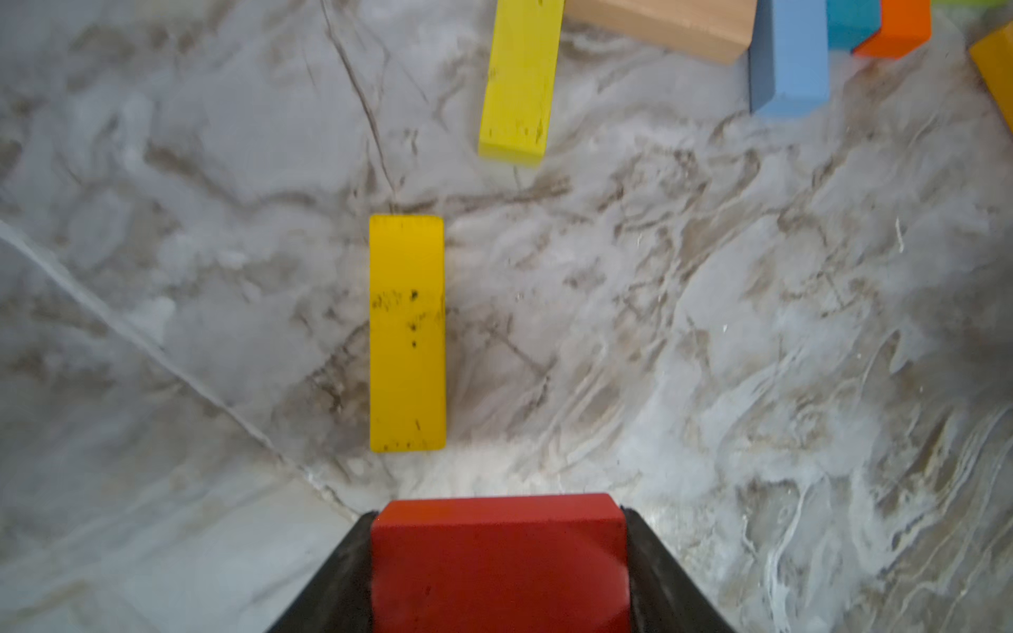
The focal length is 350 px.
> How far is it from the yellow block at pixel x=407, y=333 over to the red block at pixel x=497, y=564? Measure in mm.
Roughly 88 mm
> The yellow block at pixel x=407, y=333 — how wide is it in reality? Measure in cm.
Roughly 3.0 cm
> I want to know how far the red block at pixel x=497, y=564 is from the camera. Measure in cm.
Roughly 7.9 cm
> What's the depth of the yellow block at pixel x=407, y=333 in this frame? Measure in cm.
Roughly 14.3 cm
